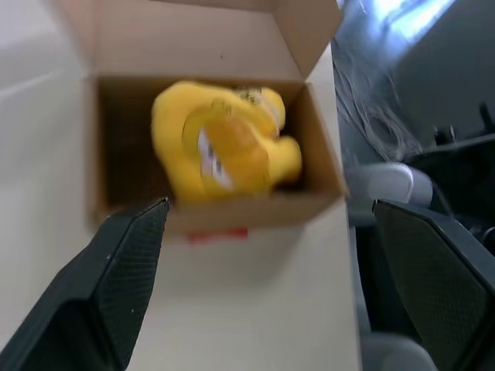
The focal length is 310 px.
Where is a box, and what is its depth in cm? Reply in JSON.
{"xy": [110, 32], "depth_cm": 25.3}
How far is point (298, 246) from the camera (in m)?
0.228
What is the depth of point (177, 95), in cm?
19.2
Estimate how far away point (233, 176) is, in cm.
18.9
